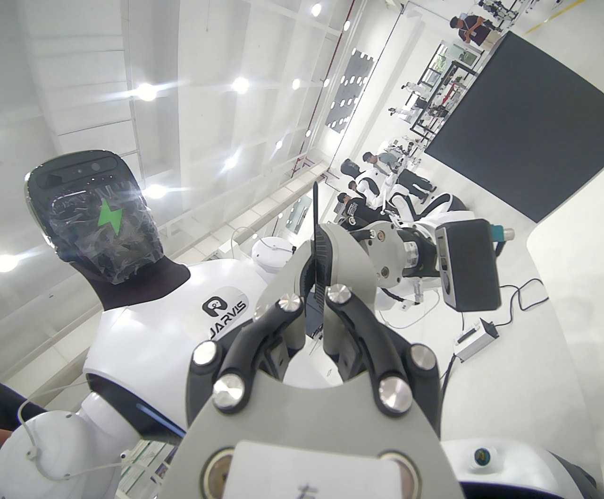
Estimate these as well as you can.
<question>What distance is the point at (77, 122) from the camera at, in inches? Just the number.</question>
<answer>106.0</answer>
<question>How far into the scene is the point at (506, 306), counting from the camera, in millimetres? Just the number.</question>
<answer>1303</answer>
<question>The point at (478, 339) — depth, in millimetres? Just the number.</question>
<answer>1267</answer>
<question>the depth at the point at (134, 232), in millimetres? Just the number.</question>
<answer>369</answer>
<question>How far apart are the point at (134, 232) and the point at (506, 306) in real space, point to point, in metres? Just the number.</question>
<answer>1.772</answer>
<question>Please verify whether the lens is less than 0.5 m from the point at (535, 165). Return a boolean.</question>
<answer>False</answer>
